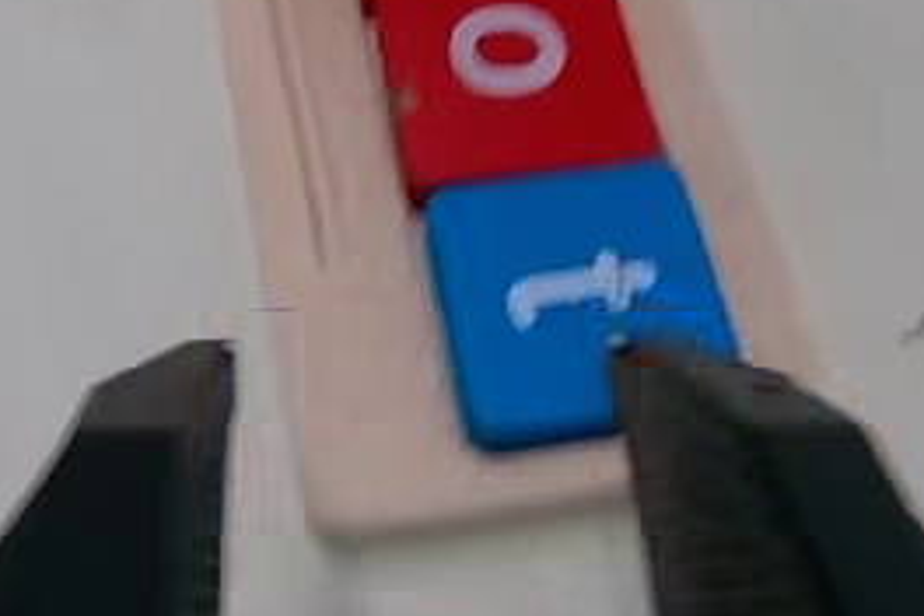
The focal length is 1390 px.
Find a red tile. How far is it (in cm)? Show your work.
Location: (509, 64)
Edges: (392, 98), (629, 52)
Apparent span = √((629 - 392)² + (98 - 52)²) = 241 px
Physical span ≈ 2.9 cm
Distance = focal length × physical span / apparent span = 1390 × 2.9 / 241 = 16.7 cm
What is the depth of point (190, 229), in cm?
16.2
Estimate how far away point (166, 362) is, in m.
0.10
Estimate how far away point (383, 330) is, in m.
0.15
